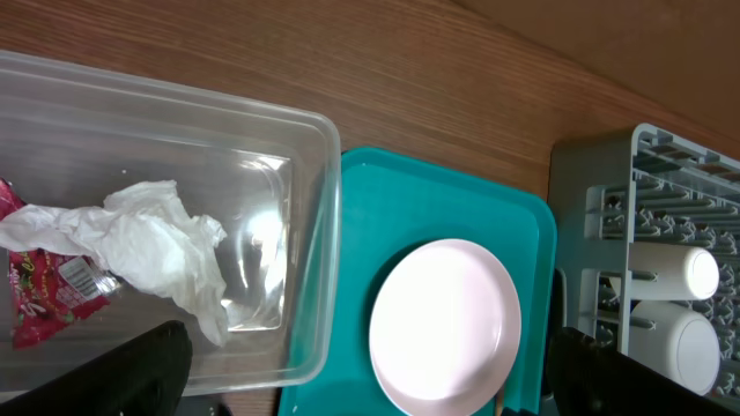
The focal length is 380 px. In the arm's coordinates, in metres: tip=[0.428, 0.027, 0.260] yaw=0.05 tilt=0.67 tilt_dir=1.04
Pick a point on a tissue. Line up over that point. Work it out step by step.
Tissue: pixel (150, 243)
Going straight down, the gripper lands at: (253, 270)
Offset right in the image ~ -0.076 m
Offset up in the image ~ 0.024 m
Image right, in the arm's axes = (cos(yaw), sin(yaw)) = (cos(0.05), sin(0.05)) = (0.999, 0.050)
Image up, in the arm's axes = (-sin(yaw), cos(yaw)) = (-0.050, 0.999)
Move = offset right * image right + offset up * image up = -0.076 * (0.999, 0.050) + 0.024 * (-0.050, 0.999) = (-0.077, 0.020) m
Goal = tip + move = (0.428, 0.027) + (-0.077, 0.020) = (0.351, 0.047) m
Distance to move = sqrt((-0.077)**2 + 0.020**2) = 0.080 m
Lined up to begin with (within 0.02 m)? 0.080 >= 0.02, so no
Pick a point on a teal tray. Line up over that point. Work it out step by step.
Teal tray: pixel (414, 202)
Going straight down, the gripper lands at: (253, 270)
Offset right in the image ~ 0.165 m
Offset up in the image ~ 0.070 m
Image right, in the arm's axes = (cos(yaw), sin(yaw)) = (cos(0.05), sin(0.05)) = (0.999, 0.050)
Image up, in the arm's axes = (-sin(yaw), cos(yaw)) = (-0.050, 0.999)
Move = offset right * image right + offset up * image up = 0.165 * (0.999, 0.050) + 0.070 * (-0.050, 0.999) = (0.161, 0.078) m
Goal = tip + move = (0.428, 0.027) + (0.161, 0.078) = (0.589, 0.105) m
Distance to move = sqrt(0.161**2 + 0.078**2) = 0.179 m
Lined up to begin with (within 0.02 m)? 0.179 >= 0.02, so no
